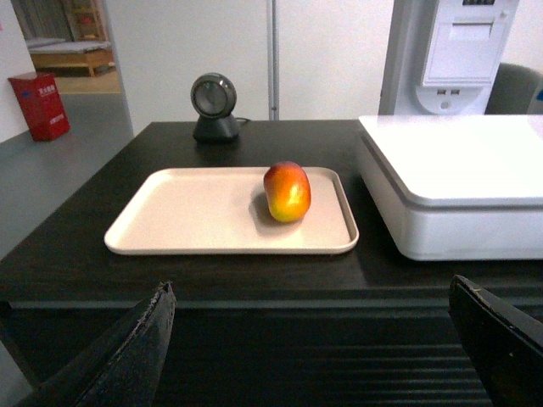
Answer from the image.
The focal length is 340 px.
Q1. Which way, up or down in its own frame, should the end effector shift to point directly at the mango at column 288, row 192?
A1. Down

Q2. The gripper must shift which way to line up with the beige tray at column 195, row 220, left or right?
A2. Left

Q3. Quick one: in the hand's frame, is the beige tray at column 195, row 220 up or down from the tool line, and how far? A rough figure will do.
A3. Down by 17 cm

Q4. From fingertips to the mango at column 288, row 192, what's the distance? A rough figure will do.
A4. 32 cm

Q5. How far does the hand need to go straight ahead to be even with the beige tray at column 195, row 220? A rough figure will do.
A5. 31 cm

